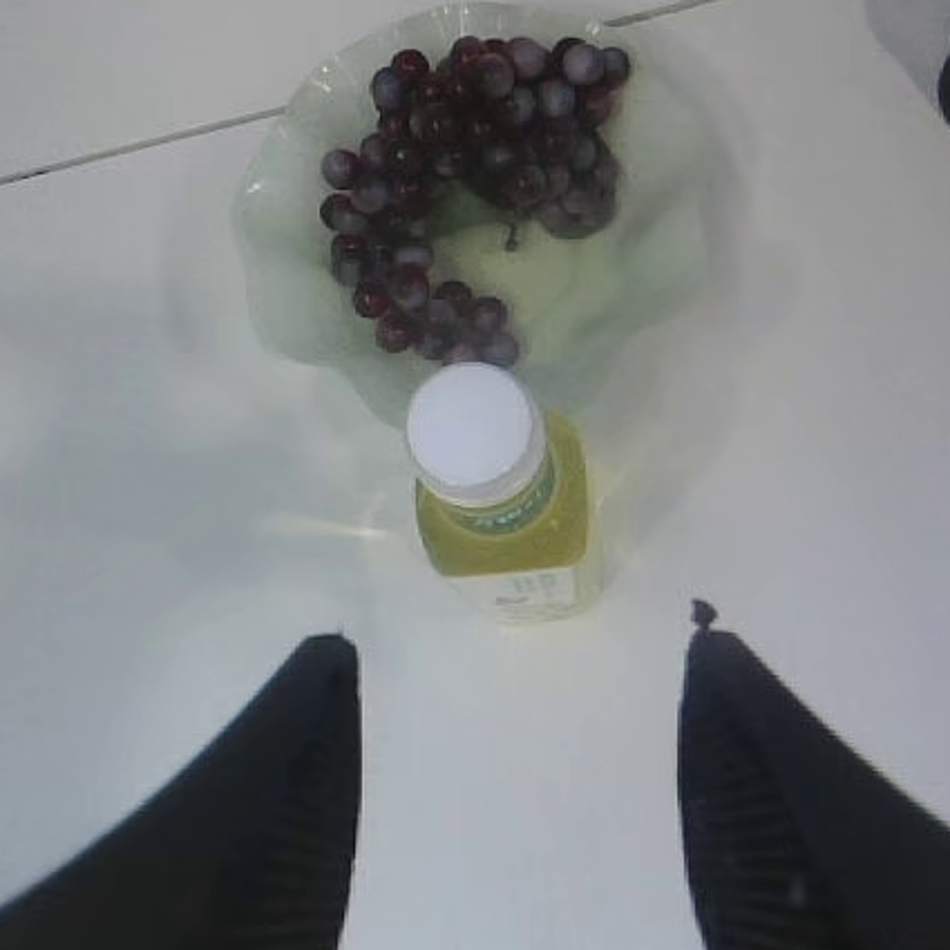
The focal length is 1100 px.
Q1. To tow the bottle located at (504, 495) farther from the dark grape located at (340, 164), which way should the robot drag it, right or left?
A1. right

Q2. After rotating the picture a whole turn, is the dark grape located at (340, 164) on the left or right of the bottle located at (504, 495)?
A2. left

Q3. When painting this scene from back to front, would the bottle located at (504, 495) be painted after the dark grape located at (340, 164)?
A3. yes

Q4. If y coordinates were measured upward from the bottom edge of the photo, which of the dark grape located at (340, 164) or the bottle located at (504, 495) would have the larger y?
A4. the dark grape

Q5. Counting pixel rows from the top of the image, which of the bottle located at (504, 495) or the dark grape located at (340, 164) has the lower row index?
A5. the dark grape

